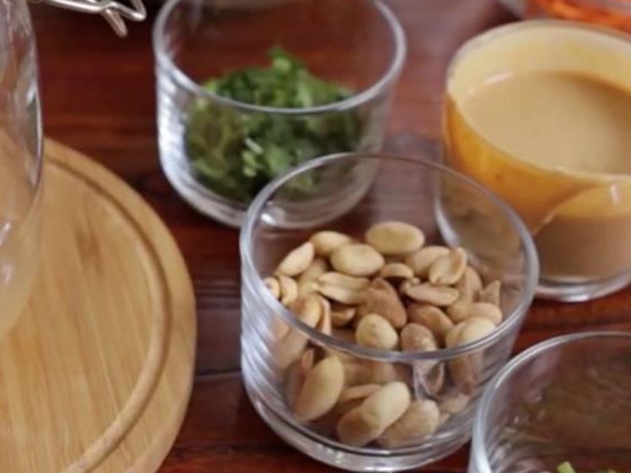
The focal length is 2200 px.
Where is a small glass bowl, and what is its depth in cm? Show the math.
Position in the image: (420, 370)
Edge pixels: (332, 465), (413, 158)
Span in pixels = √((413 - 332)² + (465 - 158)²) = 318 px
True span ≈ 8.5 cm
Distance = focal length · true span / span in pixels = 2200 · 8.5 / 318 = 58.8 cm
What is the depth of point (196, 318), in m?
0.61
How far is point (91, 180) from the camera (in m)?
0.65
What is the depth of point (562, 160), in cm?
62.4
